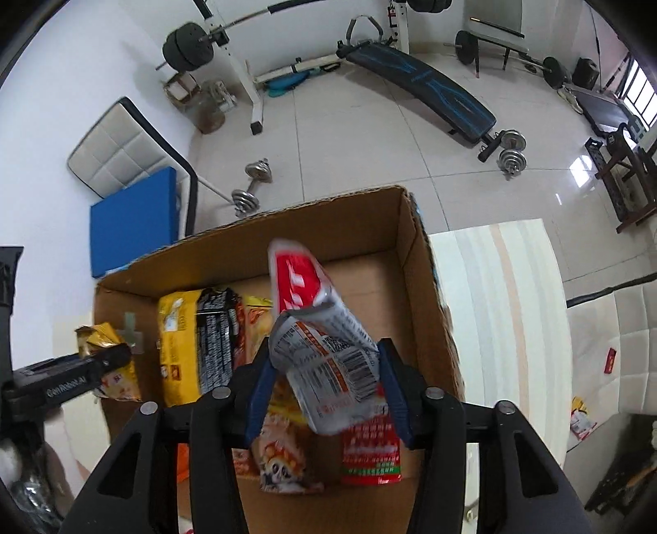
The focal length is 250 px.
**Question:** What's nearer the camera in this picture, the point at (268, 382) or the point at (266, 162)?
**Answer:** the point at (268, 382)

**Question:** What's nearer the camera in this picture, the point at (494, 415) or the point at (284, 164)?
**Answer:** the point at (494, 415)

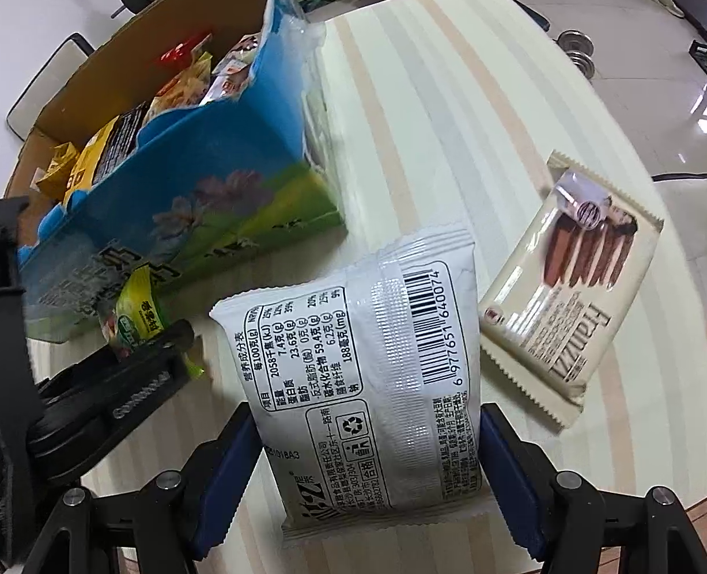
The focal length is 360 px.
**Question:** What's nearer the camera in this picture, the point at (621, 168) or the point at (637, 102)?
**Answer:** the point at (621, 168)

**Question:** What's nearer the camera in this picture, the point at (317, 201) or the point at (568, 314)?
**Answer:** the point at (568, 314)

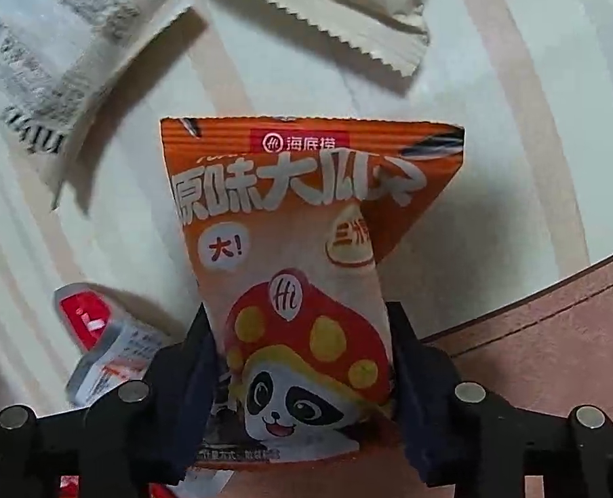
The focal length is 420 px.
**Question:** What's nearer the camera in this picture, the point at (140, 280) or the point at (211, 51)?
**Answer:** the point at (211, 51)

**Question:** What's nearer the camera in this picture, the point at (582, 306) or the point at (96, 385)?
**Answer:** the point at (582, 306)

